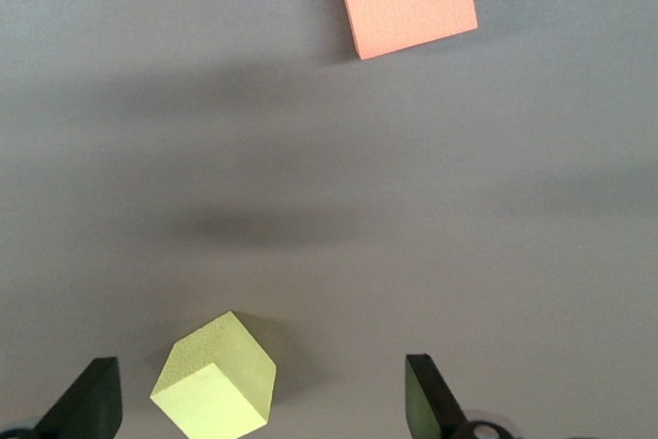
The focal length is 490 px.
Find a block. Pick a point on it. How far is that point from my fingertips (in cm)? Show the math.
Where the fingertips would meet: pixel (264, 361), depth ≈ 16.4 cm
Block: pixel (213, 389), depth ≈ 33.4 cm
Ahead = object depth − fingertip depth = 33.4 − 16.4 = 17.0 cm
Right of the fingertips ≈ -4.6 cm
Down from the fingertips ≈ 8.1 cm
Total distance = √(ahead² + right² + down²) = √(17.0² + (-4.6)² + 8.1²) = 19.4 cm
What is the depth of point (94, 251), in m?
0.373
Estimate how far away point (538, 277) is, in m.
0.346
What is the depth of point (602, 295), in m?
0.346
